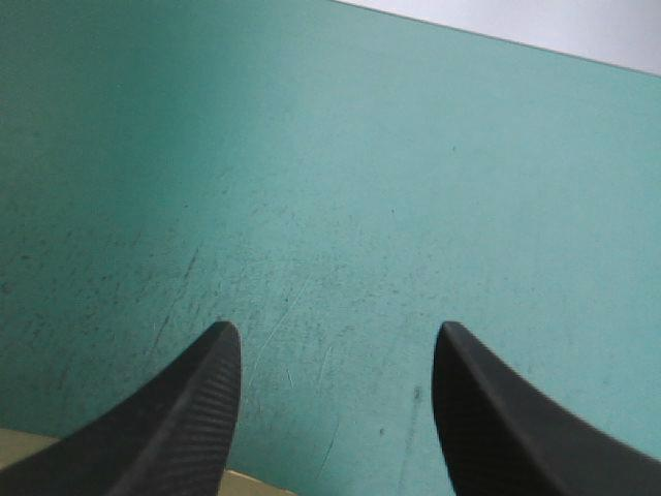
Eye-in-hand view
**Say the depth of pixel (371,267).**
409 mm

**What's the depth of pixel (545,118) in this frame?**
480 mm

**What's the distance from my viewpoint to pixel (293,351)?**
379 mm

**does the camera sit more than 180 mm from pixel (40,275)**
yes

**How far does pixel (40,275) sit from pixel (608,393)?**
434 mm

